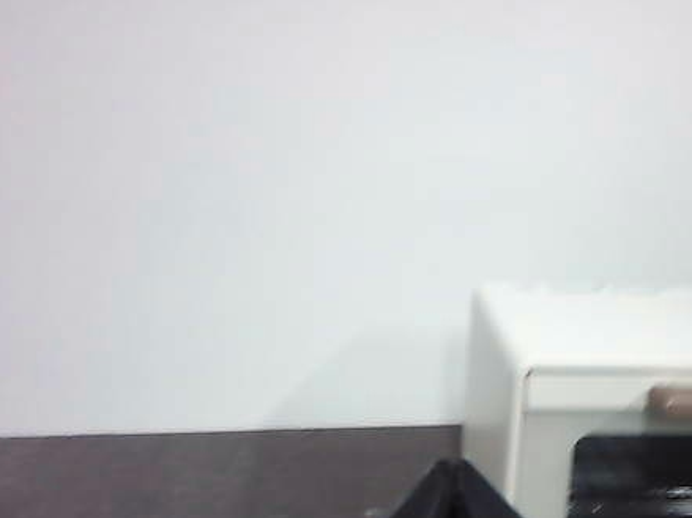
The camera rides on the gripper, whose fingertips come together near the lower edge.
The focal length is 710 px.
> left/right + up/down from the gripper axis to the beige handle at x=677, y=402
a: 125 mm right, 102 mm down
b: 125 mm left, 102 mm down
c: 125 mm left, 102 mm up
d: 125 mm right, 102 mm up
a
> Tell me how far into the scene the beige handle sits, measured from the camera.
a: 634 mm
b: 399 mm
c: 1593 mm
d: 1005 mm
b
